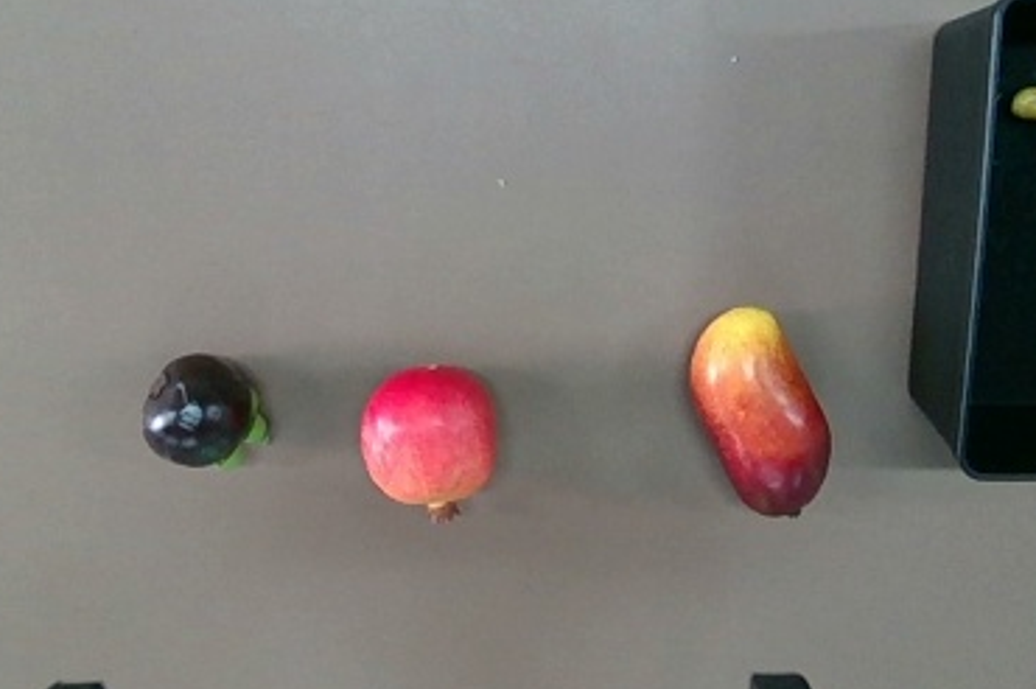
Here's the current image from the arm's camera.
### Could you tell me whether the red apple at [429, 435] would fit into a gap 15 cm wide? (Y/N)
Y

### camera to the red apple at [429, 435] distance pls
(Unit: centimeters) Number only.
58.3

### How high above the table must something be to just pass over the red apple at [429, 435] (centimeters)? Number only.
6.6

